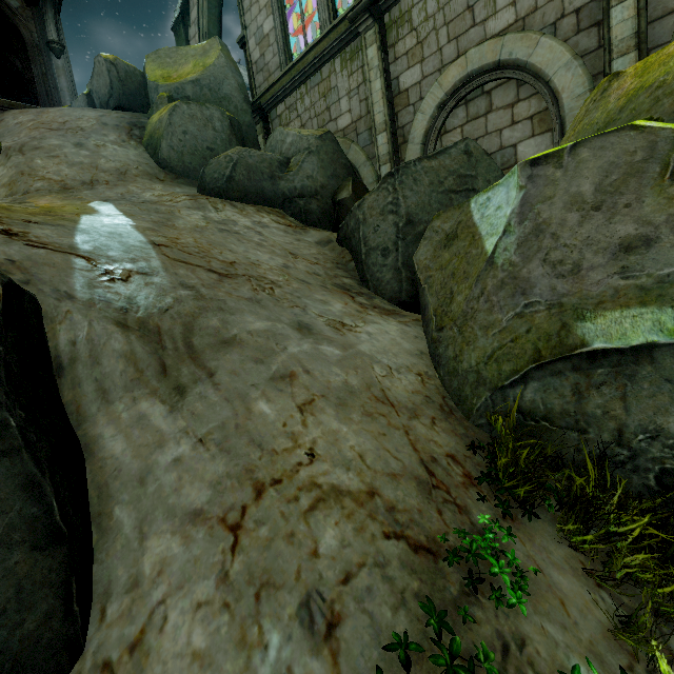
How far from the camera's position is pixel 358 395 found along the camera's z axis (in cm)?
295

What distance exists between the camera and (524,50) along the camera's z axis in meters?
6.59

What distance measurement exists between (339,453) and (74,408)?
188 cm

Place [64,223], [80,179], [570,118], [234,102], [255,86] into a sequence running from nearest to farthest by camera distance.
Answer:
[64,223]
[570,118]
[80,179]
[234,102]
[255,86]

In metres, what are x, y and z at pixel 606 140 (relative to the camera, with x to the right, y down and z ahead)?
(2.25, -1.64, 2.82)

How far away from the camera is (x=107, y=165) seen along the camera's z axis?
802 centimetres

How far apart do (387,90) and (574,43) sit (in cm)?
407

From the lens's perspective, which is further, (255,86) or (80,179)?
(255,86)

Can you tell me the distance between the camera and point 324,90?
407 inches

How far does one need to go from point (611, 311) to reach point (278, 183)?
773cm

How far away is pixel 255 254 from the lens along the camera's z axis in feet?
17.3

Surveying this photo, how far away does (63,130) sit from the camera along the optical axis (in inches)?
352

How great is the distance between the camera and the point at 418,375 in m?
3.43

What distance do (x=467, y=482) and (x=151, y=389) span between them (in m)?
2.46

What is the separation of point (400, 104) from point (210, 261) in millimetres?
7477

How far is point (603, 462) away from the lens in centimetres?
257

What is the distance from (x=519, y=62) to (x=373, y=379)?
7.61 metres

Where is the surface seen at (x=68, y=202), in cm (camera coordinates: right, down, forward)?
(-474, -238, 596)

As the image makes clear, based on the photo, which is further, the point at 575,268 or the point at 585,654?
the point at 575,268

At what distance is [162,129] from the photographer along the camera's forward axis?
898 cm

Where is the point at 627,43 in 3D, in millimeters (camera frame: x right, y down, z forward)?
(4732, -4783, 5496)

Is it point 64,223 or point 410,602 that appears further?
point 64,223

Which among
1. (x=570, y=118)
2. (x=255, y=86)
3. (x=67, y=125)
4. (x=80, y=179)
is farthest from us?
(x=255, y=86)
